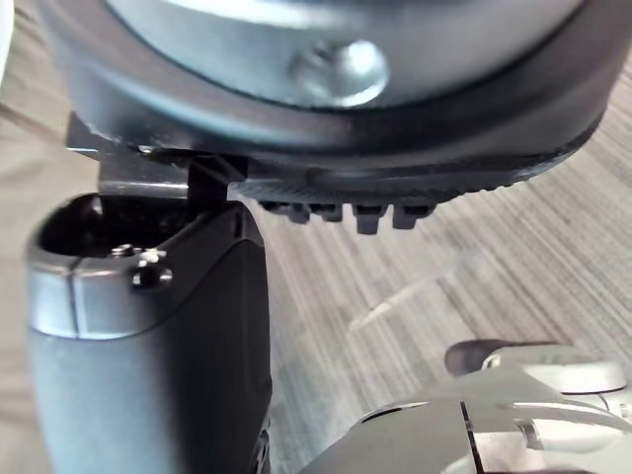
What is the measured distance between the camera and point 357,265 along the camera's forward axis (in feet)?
2.030

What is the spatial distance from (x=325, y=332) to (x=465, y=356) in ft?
0.862

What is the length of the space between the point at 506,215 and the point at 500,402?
0.488 m

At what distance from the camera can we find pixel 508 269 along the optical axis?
511 millimetres

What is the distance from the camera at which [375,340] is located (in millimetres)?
579

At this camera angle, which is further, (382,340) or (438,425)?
(382,340)

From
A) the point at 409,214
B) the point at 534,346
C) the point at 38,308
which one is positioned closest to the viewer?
the point at 38,308

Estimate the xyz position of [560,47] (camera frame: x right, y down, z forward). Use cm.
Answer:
(3.5, -2.8, 4.3)

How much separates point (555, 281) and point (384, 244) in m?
0.285

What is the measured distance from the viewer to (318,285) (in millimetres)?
645

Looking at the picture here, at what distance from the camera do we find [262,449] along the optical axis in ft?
0.223

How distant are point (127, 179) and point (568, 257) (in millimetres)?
610

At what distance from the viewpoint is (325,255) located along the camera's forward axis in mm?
651

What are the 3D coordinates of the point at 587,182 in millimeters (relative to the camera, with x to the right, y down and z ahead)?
(435, -97, 486)

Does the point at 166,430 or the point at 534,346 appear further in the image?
the point at 534,346

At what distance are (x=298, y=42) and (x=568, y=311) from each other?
597 millimetres

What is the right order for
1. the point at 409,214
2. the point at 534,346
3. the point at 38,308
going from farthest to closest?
the point at 534,346
the point at 409,214
the point at 38,308

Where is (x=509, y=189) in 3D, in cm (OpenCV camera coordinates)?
(33.1, -9.2, 52.9)

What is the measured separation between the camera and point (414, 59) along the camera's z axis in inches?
1.65

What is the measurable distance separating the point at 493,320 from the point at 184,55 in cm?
58.2

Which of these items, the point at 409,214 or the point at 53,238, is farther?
the point at 409,214

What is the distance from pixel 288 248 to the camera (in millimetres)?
689

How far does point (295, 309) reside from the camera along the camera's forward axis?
2.149 ft
